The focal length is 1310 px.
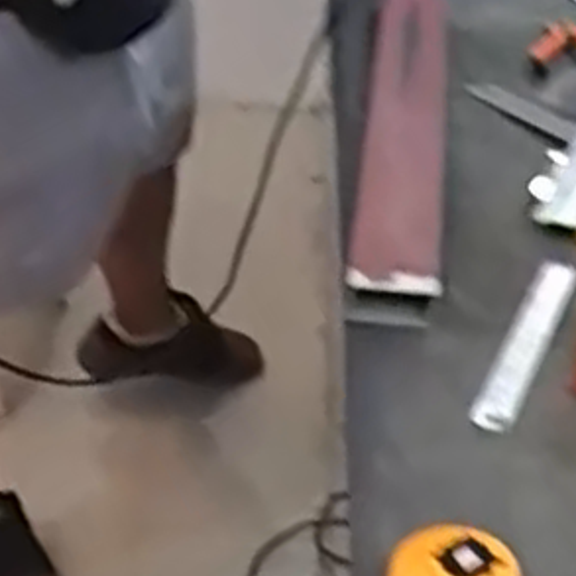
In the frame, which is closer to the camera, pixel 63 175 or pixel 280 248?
pixel 63 175

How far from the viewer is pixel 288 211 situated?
185.9 cm

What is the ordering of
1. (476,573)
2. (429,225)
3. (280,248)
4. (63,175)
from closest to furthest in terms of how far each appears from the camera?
(476,573), (429,225), (63,175), (280,248)

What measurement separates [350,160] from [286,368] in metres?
1.047

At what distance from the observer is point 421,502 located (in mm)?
619

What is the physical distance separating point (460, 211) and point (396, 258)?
0.374ft

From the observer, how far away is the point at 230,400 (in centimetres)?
188.8

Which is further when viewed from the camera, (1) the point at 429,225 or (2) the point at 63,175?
(2) the point at 63,175

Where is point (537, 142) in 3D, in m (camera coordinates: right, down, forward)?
(0.181, -0.106, 0.939)

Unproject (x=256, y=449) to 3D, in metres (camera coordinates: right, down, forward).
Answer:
(-0.044, 0.231, 1.885)

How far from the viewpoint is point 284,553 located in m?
1.572

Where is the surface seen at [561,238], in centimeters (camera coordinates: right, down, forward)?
(17.8, -3.2, 83.9)

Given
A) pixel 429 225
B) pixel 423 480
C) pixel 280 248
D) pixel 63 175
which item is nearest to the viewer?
pixel 423 480

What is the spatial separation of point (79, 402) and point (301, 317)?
12.96 inches

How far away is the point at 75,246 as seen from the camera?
4.271 ft

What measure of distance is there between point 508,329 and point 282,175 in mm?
1119

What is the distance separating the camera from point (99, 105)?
4.004ft

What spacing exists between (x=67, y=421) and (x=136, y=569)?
0.300 m

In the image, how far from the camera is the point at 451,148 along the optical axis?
3.039 ft

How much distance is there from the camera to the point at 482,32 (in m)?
1.084

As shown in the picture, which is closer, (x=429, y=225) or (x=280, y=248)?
(x=429, y=225)

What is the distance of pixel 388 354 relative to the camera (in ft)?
2.380

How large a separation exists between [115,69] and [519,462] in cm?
68.5
